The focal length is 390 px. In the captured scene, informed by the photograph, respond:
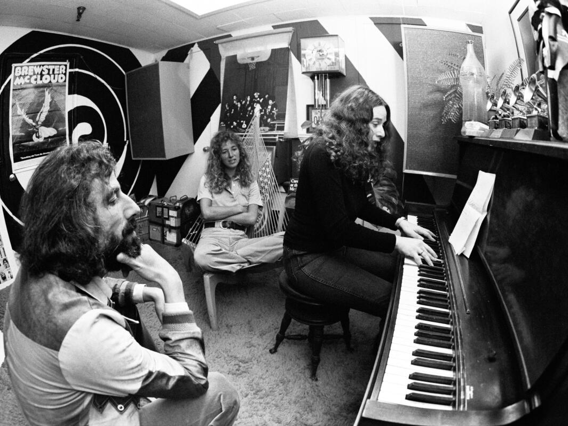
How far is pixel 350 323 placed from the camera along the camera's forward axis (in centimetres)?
263

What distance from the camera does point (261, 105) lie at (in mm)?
3643

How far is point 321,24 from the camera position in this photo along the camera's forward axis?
3.35 metres

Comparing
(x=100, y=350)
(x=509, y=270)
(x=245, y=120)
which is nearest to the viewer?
(x=100, y=350)

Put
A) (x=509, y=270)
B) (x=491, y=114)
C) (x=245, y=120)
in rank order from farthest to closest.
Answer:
(x=245, y=120)
(x=491, y=114)
(x=509, y=270)

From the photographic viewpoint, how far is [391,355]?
3.37 ft

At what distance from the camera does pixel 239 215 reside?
9.80ft

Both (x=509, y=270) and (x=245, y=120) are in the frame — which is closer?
(x=509, y=270)

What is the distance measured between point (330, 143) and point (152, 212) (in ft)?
8.95

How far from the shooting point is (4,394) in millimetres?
1946

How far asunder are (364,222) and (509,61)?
1425 millimetres

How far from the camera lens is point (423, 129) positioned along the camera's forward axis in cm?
268

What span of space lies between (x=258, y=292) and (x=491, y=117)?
1987mm

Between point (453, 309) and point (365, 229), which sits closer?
point (453, 309)

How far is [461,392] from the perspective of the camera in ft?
2.83

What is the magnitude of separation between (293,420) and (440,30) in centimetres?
256

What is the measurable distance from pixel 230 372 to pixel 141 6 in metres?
2.66

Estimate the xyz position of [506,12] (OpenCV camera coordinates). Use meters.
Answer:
(1.31, -1.18, 2.30)

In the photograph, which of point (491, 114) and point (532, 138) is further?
point (491, 114)

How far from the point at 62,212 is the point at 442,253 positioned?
57.3 inches

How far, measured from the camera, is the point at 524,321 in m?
0.97

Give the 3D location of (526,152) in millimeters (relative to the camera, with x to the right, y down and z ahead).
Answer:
(738, -185, 1195)

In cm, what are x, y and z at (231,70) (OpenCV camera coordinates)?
(-52, -140, 378)
